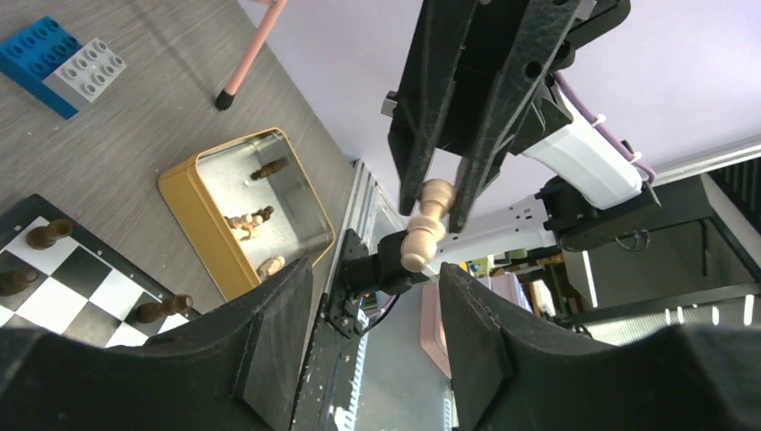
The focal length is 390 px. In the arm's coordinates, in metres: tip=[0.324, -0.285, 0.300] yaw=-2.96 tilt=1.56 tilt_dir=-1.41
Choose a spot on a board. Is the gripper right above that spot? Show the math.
Board: pixel (83, 298)
Going straight down, the gripper lands at: (372, 264)
Gap right in the image ≈ 0.003 m
Gap up in the image ≈ 0.058 m, ignoring height (the point only appears below the landing spot because of the viewpoint)
Image right, in the arm's axes = (cos(yaw), sin(yaw)) = (cos(-2.96), sin(-2.96)) = (-0.984, -0.181)
Image up, in the arm's axes = (-sin(yaw), cos(yaw)) = (0.181, -0.984)
Move = gap right * image right + gap up * image up = 0.003 * (-0.984, -0.181) + 0.058 * (0.181, -0.984) = (0.008, -0.058) m
New position = tip + move = (0.324, -0.285) + (0.008, -0.058) = (0.332, -0.343) m
Length of the move = sqrt(0.008^2 + (-0.058)^2) = 0.059 m
Lined up (within 0.02 m)? 0.059 >= 0.02, so no
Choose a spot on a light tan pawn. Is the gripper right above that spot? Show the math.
Light tan pawn: pixel (426, 231)
Going straight down, the gripper lands at: (372, 264)
Gap right in the image ≈ 0.007 m
Gap up in the image ≈ 0.012 m
Image right, in the arm's axes = (cos(yaw), sin(yaw)) = (cos(-2.96), sin(-2.96)) = (-0.984, -0.181)
Image up, in the arm's axes = (-sin(yaw), cos(yaw)) = (0.181, -0.984)
Move = gap right * image right + gap up * image up = 0.007 * (-0.984, -0.181) + 0.012 * (0.181, -0.984) = (-0.005, -0.013) m
New position = tip + move = (0.324, -0.285) + (-0.005, -0.013) = (0.319, -0.298) m
Length of the move = sqrt((-0.005)^2 + (-0.013)^2) = 0.014 m
Lined up (within 0.02 m)? 0.014 < 0.02, so yes
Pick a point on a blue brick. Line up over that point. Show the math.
Blue brick: pixel (38, 49)
Going straight down, the gripper lands at: (372, 264)
Gap right in the image ≈ -0.118 m
Gap up in the image ≈ 0.232 m
Image right, in the arm's axes = (cos(yaw), sin(yaw)) = (cos(-2.96), sin(-2.96)) = (-0.984, -0.181)
Image up, in the arm's axes = (-sin(yaw), cos(yaw)) = (0.181, -0.984)
Move = gap right * image right + gap up * image up = -0.118 * (-0.984, -0.181) + 0.232 * (0.181, -0.984) = (0.158, -0.207) m
New position = tip + move = (0.324, -0.285) + (0.158, -0.207) = (0.482, -0.492) m
Length of the move = sqrt(0.158^2 + (-0.207)^2) = 0.260 m
Already lined up (within 0.02 m)? 0.260 >= 0.02, so no
